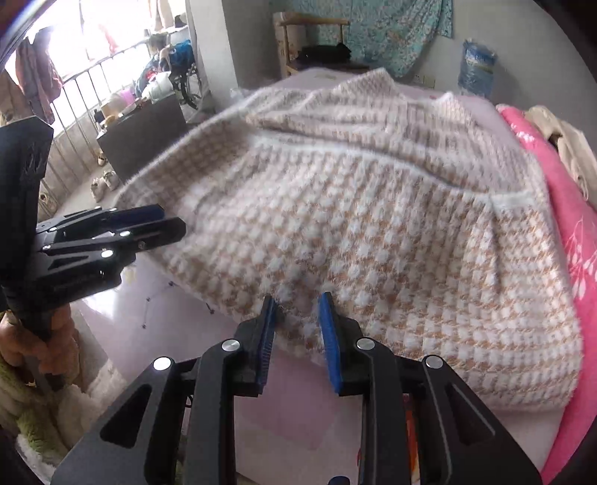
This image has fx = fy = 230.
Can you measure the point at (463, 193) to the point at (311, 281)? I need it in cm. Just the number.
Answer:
15.1
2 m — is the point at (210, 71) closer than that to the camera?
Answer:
Yes.
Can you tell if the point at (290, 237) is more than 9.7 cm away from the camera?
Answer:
Yes.
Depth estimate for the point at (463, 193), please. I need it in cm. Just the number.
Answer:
15.5
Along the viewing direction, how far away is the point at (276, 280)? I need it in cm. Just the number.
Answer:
14.0
